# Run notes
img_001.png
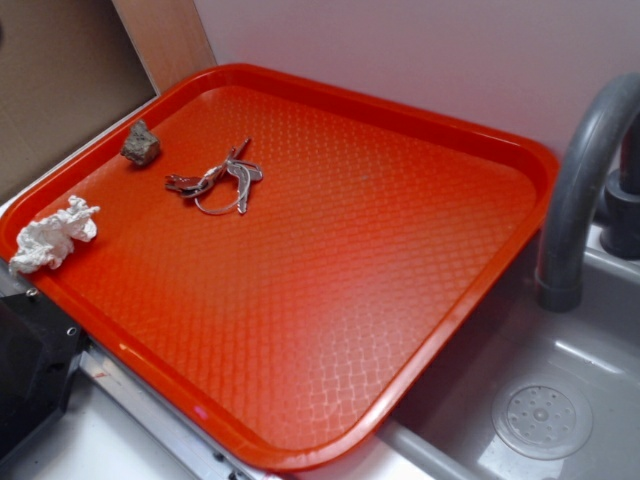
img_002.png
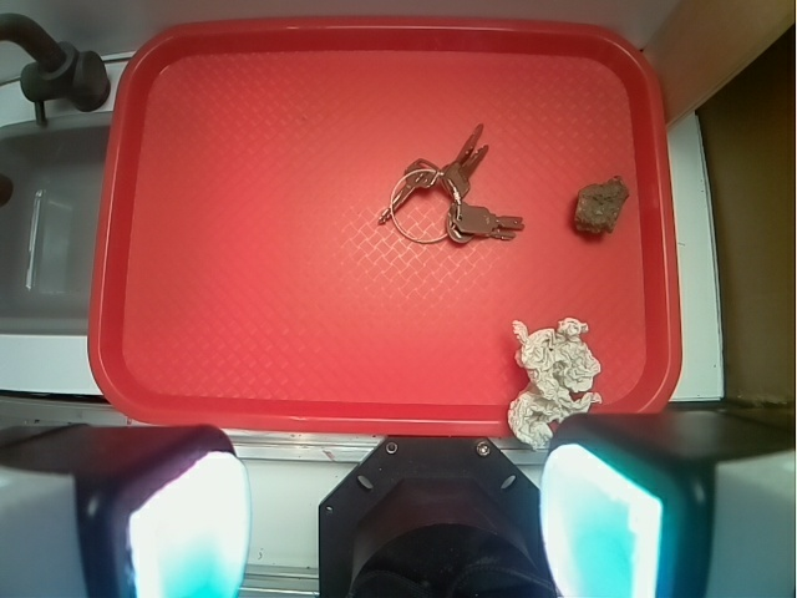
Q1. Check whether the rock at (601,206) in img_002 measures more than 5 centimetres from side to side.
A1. No.

